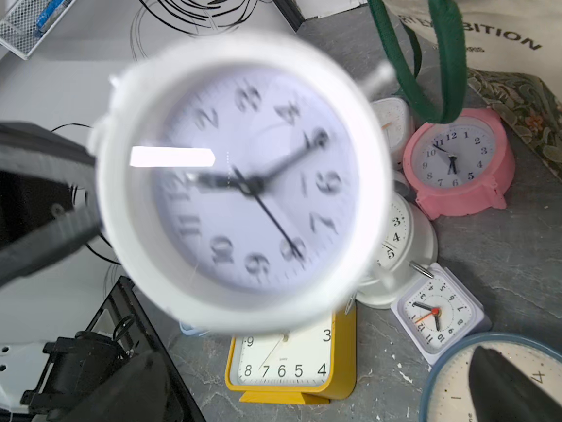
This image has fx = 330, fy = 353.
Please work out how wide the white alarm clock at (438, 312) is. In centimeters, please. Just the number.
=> 6
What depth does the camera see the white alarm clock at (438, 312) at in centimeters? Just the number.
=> 28
